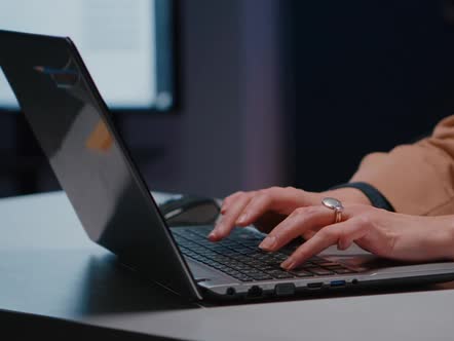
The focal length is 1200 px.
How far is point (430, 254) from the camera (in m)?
1.269
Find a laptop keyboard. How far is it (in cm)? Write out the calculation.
Location: (249, 257)
Endpoints: (175, 238), (353, 271)
Apparent size = sqrt((353 - 175)^2 + (271 - 238)^2) = 181 px
Actual size: about 19.0 cm
Depth = focal length * actual size / apparent size = 1200 * 19.0 / 181 = 126.0 cm
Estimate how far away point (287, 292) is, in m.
1.152
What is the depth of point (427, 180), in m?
1.663
